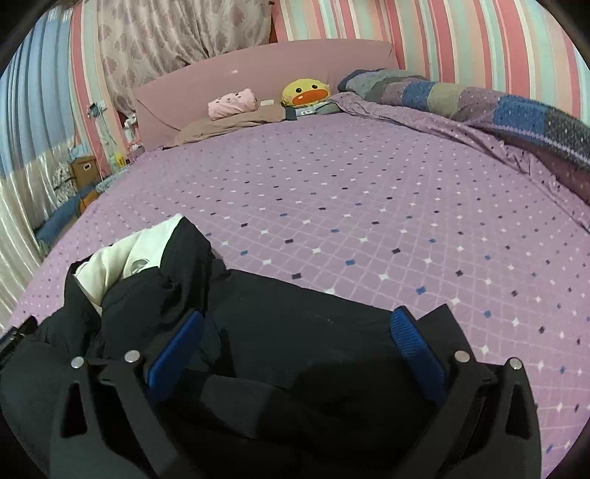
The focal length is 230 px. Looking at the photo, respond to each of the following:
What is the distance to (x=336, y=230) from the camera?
250 millimetres

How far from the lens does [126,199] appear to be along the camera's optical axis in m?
0.515

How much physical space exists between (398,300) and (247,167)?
42.5cm

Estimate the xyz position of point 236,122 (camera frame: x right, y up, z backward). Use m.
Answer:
(-0.320, 0.659, -1.089)

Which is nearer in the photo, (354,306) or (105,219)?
(354,306)

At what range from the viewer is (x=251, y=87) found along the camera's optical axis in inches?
47.16

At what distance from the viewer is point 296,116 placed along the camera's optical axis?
42.70 inches

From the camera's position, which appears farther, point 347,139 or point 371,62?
point 371,62

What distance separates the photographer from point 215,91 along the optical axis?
1182mm

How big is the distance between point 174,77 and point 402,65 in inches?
64.31

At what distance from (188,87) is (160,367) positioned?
1.667m

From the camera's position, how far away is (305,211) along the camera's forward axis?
291mm

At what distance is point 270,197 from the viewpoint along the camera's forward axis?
0.338 meters

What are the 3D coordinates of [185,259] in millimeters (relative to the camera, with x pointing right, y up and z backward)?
(-92, -14, -176)

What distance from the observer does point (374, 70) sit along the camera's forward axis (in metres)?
1.077

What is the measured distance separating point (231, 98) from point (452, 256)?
4.634 feet

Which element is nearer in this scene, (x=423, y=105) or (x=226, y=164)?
(x=226, y=164)

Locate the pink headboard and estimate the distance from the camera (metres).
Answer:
[258,70], 1.149 metres
